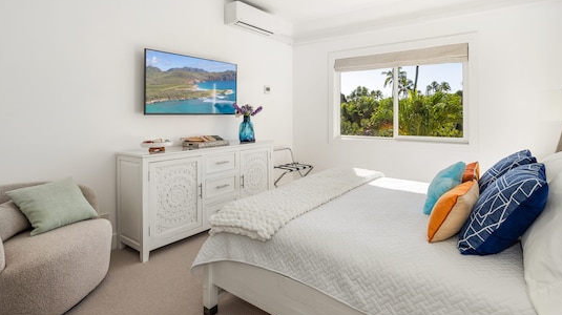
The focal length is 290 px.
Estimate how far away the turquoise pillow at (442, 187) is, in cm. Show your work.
Edges: (466, 164), (423, 208)
True size ~ 38.0 cm
Apparent size = sqrt((466 - 423)**2 + (208 - 164)**2) = 62 px
Depth = focal length * true size / apparent size = 290 * 38.0 / 62 = 177.7 cm
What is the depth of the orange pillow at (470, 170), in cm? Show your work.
Edges: (471, 162), (471, 181)
True size ~ 12.1 cm
Apparent size = 181 - 162 = 19 px
Depth = focal length * true size / apparent size = 290 * 12.1 / 19 = 184.7 cm
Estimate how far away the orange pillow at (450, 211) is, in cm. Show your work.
Edges: (470, 181), (432, 243)
True size ~ 34.0 cm
Apparent size = sqrt((470 - 432)**2 + (243 - 181)**2) = 73 px
Depth = focal length * true size / apparent size = 290 * 34.0 / 73 = 135.1 cm
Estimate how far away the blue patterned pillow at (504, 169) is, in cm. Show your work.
Edges: (478, 183), (532, 154)
True size ~ 37.7 cm
Apparent size = sqrt((532 - 478)**2 + (183 - 154)**2) = 61 px
Depth = focal length * true size / apparent size = 290 * 37.7 / 61 = 179.2 cm
